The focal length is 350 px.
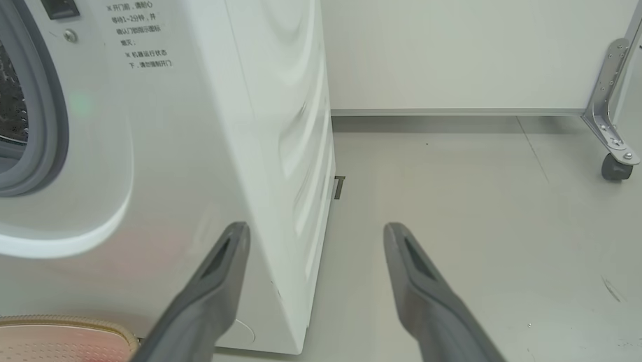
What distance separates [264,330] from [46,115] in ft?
1.050

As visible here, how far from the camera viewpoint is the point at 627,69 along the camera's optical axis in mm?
764

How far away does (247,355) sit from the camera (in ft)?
1.600

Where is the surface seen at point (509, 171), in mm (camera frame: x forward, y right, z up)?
(788, 410, 19)

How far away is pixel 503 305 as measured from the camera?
0.527 meters

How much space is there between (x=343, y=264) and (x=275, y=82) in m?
0.367

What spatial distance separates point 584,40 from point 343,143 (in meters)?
0.539

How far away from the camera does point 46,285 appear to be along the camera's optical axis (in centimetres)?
40.9

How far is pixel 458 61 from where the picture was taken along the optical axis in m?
0.796

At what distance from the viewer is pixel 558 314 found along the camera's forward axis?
0.508 metres

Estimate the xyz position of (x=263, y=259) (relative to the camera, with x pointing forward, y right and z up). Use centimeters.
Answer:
(32.5, -5.8, -7.5)

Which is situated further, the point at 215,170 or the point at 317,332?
the point at 317,332

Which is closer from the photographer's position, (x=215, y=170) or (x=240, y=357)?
(x=215, y=170)

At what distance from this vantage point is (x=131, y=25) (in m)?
0.205

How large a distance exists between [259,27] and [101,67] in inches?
5.27

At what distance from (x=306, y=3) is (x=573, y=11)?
545mm

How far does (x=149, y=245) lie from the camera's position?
0.329 meters

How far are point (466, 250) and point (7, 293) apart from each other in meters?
0.735

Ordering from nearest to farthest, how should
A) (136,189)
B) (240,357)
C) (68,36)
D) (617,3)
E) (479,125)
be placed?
1. (68,36)
2. (136,189)
3. (240,357)
4. (617,3)
5. (479,125)

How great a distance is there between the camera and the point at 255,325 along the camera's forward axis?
1.352 feet

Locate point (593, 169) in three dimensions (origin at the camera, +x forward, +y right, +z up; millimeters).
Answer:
(765, 578, 23)

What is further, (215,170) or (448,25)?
(448,25)

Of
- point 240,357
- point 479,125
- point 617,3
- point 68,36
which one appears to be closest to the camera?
point 68,36
